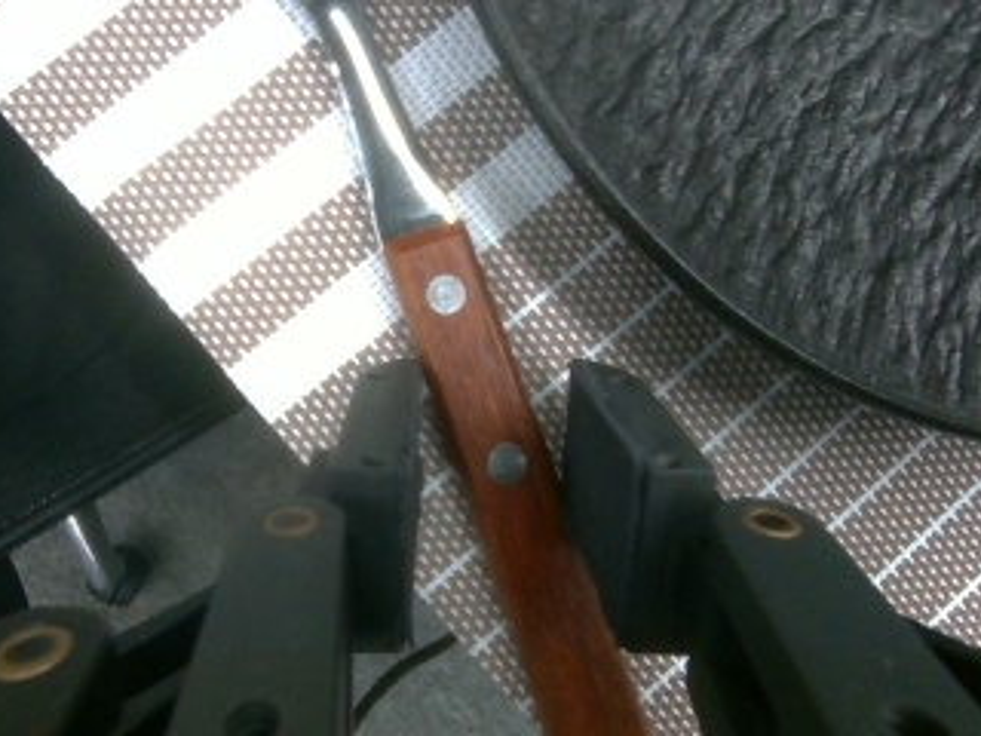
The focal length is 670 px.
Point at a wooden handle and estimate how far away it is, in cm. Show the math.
Location: (571, 663)
Edge pixels: (472, 503), (552, 474)
Size in the image = sqrt((552 - 472)^2 + (503 - 474)^2) = 85 px
Real size ≈ 1.2 cm
Depth = focal length * real size / size in the image = 670 * 1.2 / 85 = 9.5 cm
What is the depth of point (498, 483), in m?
0.092
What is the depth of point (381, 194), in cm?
10.4
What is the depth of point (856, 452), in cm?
11.8
